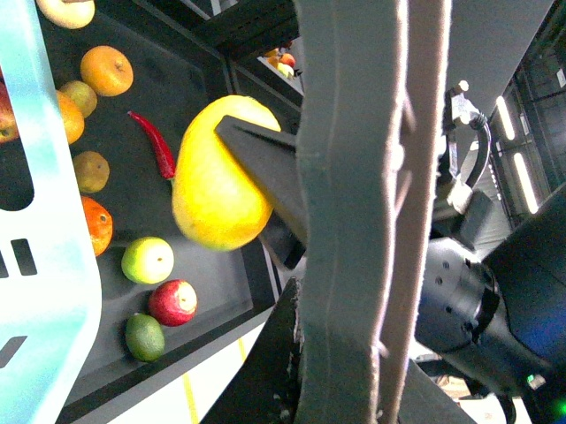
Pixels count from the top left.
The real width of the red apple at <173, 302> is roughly 7.5 centimeters.
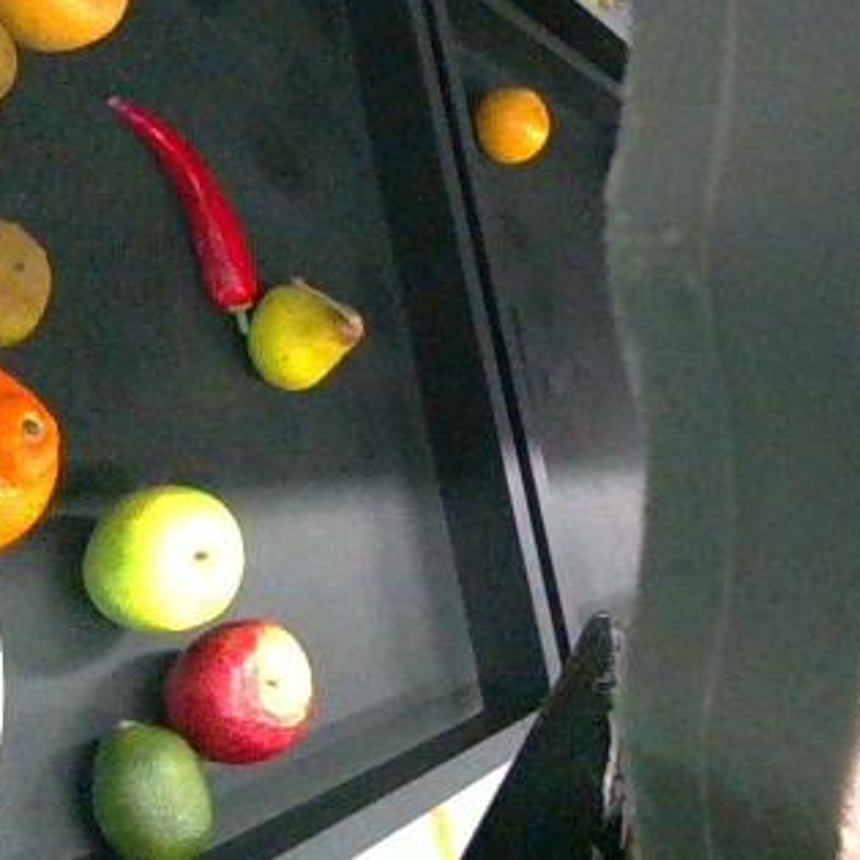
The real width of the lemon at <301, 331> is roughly 6.3 centimeters.
